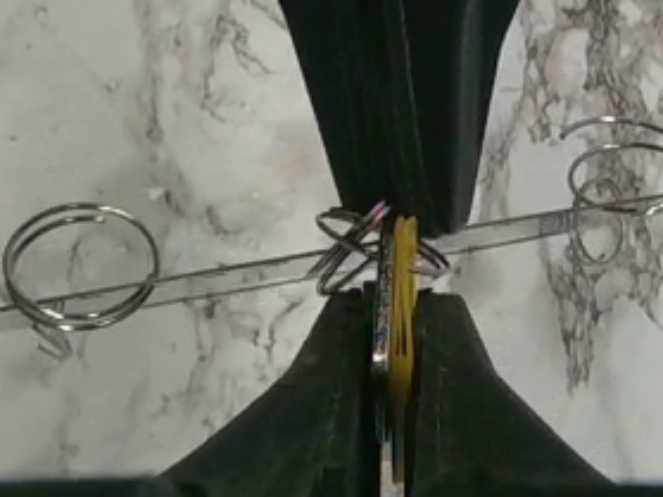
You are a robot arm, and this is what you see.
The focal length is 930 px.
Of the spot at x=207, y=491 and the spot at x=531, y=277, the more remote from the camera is the spot at x=531, y=277.
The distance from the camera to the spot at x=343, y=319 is 12.8 cm.
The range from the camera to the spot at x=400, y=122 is 11.7 cm.
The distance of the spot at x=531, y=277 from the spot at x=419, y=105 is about 33.9 cm.
